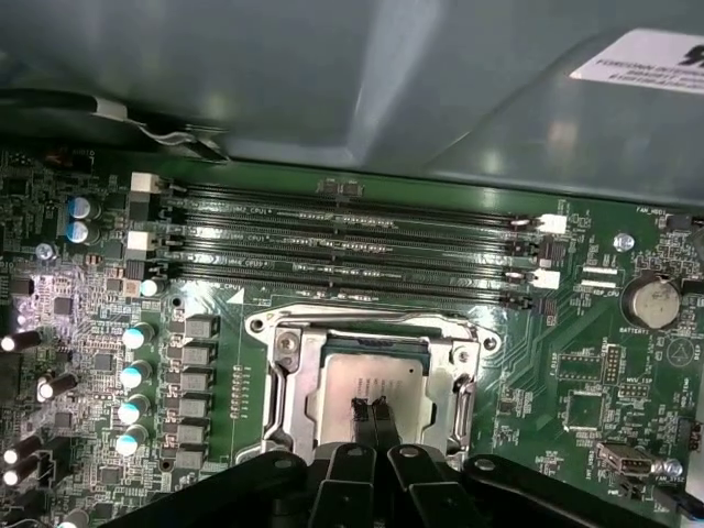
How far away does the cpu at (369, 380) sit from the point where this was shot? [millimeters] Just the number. 171
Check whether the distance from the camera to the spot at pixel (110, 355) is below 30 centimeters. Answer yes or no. yes
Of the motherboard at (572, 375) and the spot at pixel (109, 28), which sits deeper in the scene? motherboard at (572, 375)
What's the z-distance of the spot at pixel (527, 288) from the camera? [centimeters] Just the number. 17.0
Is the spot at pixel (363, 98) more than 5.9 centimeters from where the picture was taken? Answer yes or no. yes
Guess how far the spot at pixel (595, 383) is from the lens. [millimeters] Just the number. 185
